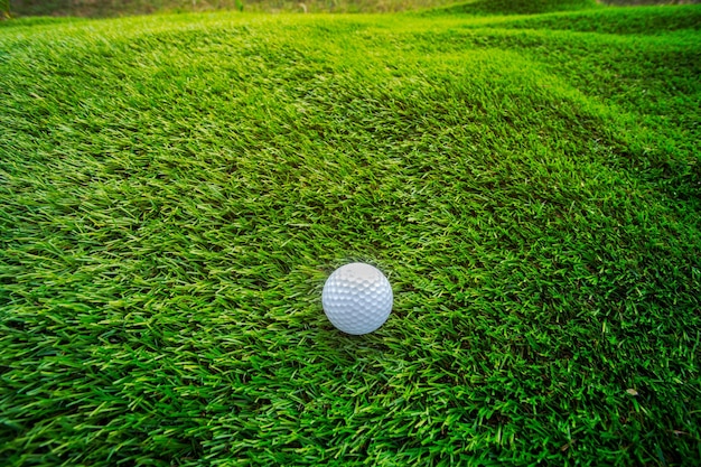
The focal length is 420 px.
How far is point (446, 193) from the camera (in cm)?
33.3
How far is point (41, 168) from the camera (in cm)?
33.6
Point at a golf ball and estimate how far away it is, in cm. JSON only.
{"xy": [357, 298], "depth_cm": 25.2}
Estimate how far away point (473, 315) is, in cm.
27.1
